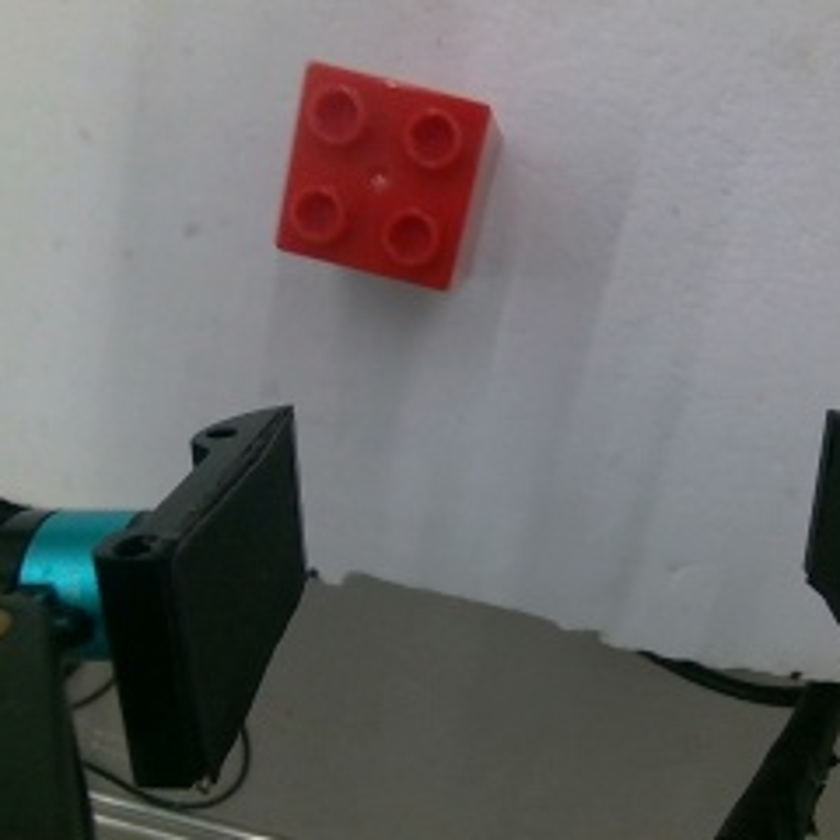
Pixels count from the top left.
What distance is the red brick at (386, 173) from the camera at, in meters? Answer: approximately 0.125 m
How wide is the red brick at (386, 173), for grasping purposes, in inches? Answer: approximately 1.2 in
